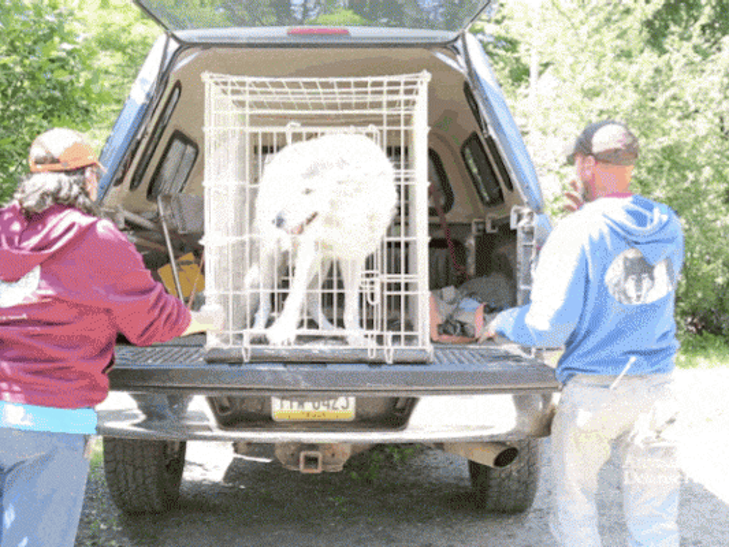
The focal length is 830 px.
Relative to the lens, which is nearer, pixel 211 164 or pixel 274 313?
pixel 211 164

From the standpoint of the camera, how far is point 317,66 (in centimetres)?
434

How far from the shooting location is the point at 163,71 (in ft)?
12.3

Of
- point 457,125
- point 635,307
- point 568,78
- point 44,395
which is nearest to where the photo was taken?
point 44,395

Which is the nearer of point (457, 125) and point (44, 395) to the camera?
point (44, 395)

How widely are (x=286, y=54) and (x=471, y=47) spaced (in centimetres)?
93

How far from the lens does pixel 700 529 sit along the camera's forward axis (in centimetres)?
424

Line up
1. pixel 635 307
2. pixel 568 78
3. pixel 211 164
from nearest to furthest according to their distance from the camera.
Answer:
pixel 635 307 < pixel 211 164 < pixel 568 78

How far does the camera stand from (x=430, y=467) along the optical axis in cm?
550

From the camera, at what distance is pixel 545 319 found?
276 cm

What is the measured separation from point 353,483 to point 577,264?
2.79 m

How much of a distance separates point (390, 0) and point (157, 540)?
2.81 meters

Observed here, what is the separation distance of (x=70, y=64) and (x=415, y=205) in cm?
175

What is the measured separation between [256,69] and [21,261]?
235cm

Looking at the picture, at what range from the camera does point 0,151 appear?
11.3ft

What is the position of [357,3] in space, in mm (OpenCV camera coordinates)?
(-35, -1364, 4211)

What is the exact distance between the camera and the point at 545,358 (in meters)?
3.54

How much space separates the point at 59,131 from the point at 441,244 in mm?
3438

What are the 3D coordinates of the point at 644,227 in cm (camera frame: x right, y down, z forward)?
(92, -15, 277)

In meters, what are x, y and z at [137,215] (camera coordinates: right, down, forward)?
(-1.26, -0.32, 4.61)

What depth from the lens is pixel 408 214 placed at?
166 inches

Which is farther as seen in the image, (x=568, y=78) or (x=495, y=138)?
(x=568, y=78)

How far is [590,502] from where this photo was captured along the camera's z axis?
2.87 metres
